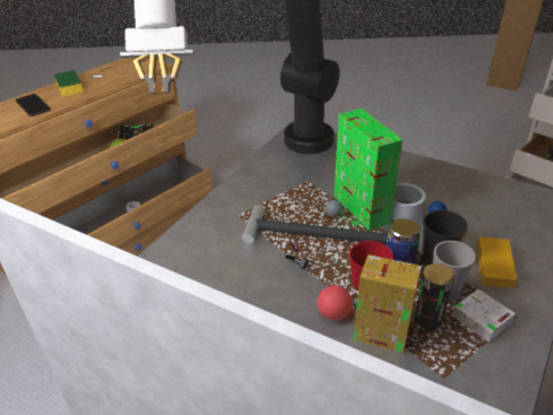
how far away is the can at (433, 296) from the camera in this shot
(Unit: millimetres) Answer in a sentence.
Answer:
The can at (433, 296) has a depth from the camera of 969 mm.
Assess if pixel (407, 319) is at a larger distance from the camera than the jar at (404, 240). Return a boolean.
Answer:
False
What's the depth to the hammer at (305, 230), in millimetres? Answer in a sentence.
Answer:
From the viewpoint of this photo, the hammer at (305, 230) is 1246 mm away.
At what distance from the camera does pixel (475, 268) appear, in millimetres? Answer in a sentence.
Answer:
From the look of it, pixel (475, 268) is 1165 mm from the camera.
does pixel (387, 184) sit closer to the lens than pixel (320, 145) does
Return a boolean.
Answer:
True
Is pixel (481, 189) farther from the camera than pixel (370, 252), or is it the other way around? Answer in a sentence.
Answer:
Of pixel (481, 189) and pixel (370, 252), the camera is farther from pixel (481, 189).
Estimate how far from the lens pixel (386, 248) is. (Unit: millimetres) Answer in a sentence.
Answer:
Seen from the camera, pixel (386, 248) lies at a depth of 1106 mm.
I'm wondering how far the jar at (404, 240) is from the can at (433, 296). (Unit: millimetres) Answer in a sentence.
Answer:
The segment joining the can at (433, 296) and the jar at (404, 240) has a length of 163 mm.
